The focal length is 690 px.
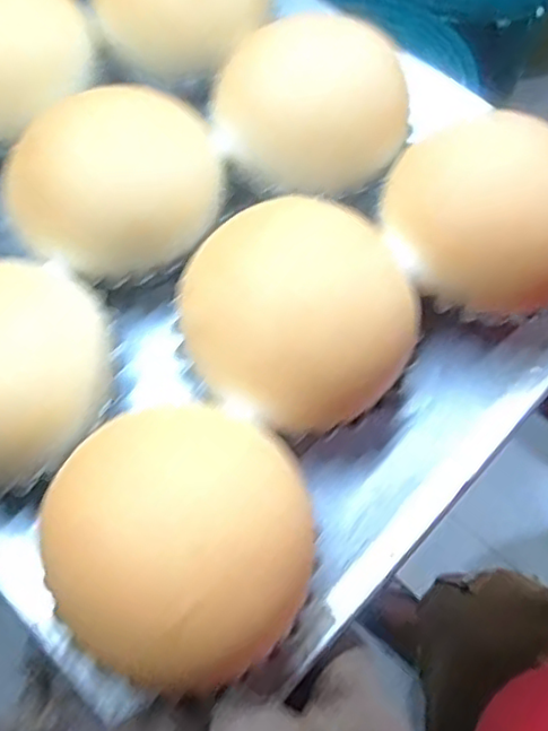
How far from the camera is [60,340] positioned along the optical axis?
0.922ft

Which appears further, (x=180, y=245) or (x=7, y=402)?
(x=180, y=245)

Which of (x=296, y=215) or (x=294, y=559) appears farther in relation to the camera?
(x=296, y=215)

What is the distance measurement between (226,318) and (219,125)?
111 mm

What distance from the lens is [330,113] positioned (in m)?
0.323

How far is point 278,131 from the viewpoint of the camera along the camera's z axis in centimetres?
32.3

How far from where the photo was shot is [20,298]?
0.920 feet

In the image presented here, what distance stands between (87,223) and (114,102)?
0.061m

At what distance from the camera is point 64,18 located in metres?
0.341

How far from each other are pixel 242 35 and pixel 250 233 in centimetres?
11.8

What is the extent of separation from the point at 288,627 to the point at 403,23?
1203 mm

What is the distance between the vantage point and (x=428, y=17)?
1.196 metres

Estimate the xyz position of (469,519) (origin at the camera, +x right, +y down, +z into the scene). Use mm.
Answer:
(361, 284, 1311)

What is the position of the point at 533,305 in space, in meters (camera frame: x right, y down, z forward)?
(0.109, -0.025, 0.293)

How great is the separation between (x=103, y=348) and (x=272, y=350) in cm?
7.6

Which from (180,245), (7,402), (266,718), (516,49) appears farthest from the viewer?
(516,49)

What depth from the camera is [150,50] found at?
34.7 centimetres

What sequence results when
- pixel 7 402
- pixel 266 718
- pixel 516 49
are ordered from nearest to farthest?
1. pixel 266 718
2. pixel 7 402
3. pixel 516 49

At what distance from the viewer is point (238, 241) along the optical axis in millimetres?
278

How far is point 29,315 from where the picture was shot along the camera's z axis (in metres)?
0.280

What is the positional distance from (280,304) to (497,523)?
1160 millimetres

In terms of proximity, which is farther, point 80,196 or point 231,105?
point 231,105

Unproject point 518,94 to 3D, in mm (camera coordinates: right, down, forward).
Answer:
(647, -720, 1828)
